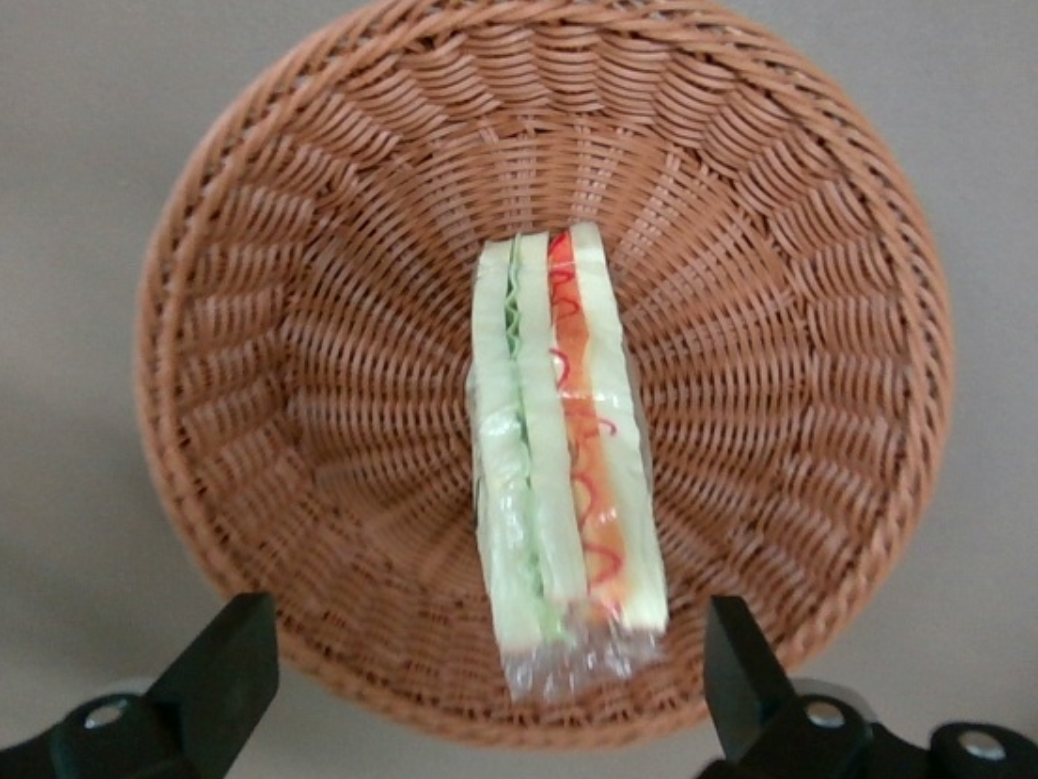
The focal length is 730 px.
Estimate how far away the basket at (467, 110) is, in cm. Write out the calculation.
Actual span ≈ 28.6 cm
Edge pixels: (194, 556), (889, 158)
Span in pixels = sqrt((889 - 194)^2 + (556 - 158)^2) = 801 px
Depth = focal length * actual span / span in pixels = 730 * 28.6 / 801 = 26.1 cm
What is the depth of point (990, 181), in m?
0.29
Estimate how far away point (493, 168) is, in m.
0.28
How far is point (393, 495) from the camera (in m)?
0.32
